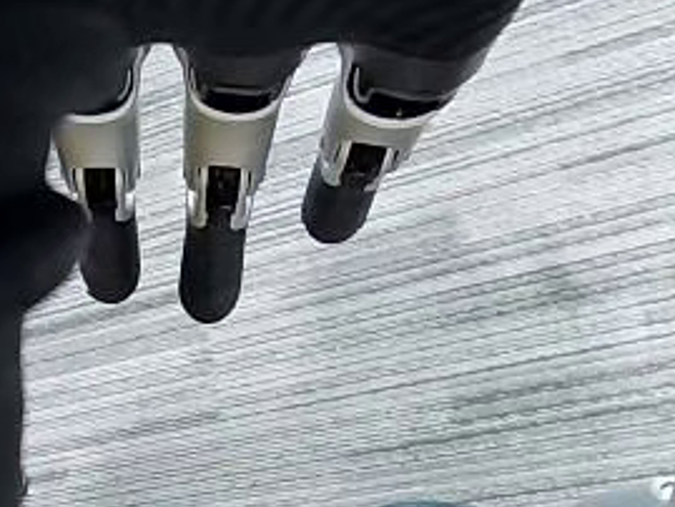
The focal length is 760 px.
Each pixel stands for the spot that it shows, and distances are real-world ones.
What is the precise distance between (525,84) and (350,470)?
346 mm

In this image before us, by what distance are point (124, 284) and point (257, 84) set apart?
0.243ft

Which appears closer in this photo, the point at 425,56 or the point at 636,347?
the point at 425,56

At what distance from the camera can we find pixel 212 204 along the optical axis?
0.511ft

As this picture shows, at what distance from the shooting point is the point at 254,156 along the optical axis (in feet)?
0.475

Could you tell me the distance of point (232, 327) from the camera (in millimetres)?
649

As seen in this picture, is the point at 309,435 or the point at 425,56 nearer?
the point at 425,56

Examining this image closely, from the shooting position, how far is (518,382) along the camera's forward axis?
23.58 inches

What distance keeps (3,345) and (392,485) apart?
0.557m

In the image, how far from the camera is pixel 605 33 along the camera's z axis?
0.698m

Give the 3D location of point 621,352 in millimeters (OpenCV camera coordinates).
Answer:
(194, 73, 598)

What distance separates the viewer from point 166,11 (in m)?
0.077

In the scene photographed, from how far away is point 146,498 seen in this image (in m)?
0.603

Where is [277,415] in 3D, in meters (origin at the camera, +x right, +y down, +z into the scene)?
(-0.048, 0.131, 0.615)

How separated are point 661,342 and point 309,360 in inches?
9.64

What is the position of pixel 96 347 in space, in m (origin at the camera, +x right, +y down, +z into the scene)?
(-0.218, 0.084, 0.664)

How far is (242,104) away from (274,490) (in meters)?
0.511

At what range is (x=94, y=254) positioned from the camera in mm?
156

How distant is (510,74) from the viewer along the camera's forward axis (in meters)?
0.698

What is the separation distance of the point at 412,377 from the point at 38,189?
57.0 centimetres
